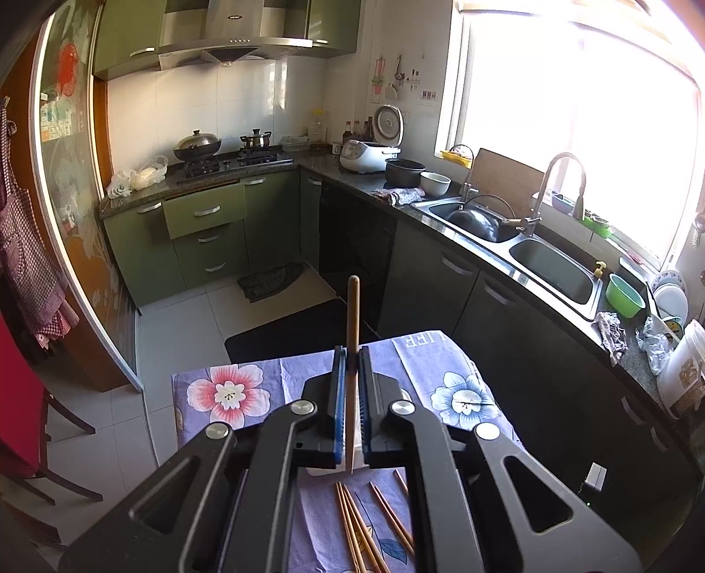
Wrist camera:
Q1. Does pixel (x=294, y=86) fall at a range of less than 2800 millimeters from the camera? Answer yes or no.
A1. yes

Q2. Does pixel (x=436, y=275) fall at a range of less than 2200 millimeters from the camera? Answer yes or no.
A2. yes

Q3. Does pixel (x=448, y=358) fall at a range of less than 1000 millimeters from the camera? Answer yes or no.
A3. yes

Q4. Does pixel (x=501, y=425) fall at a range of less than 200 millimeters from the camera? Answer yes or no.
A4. no

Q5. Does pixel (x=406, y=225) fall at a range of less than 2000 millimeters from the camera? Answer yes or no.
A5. yes

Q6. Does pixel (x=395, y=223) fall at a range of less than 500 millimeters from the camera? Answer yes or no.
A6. no

